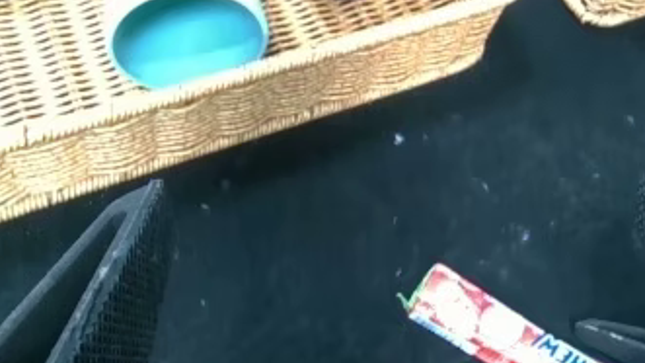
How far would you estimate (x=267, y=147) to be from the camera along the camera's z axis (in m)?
0.354

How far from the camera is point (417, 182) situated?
1.169 ft

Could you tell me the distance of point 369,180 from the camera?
0.353m

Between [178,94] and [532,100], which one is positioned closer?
[178,94]

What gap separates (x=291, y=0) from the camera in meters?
0.393

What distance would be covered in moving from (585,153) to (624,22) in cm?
11.2

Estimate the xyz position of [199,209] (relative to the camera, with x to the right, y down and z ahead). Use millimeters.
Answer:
(-64, 15, 333)

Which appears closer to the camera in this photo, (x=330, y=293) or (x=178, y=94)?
(x=178, y=94)

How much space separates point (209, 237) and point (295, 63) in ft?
0.323

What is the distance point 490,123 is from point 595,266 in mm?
103

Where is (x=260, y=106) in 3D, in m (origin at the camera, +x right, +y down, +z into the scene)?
(-0.032, -0.038, 0.329)

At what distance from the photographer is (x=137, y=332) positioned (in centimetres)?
10.4

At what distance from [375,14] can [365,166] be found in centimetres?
10.4

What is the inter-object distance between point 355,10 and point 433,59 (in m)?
0.064

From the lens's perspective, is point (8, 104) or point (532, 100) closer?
point (8, 104)

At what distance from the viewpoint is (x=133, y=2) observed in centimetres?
28.9

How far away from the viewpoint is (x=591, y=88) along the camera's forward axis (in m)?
0.400

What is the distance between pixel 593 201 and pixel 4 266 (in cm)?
32.0

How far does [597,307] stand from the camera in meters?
0.338

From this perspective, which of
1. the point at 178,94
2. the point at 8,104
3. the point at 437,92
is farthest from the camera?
the point at 437,92

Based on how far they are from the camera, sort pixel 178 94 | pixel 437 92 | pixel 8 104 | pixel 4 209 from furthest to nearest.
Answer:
1. pixel 437 92
2. pixel 8 104
3. pixel 4 209
4. pixel 178 94

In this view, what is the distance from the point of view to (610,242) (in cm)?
35.6

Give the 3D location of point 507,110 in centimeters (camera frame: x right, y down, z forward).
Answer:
(11.4, -4.4, 38.6)
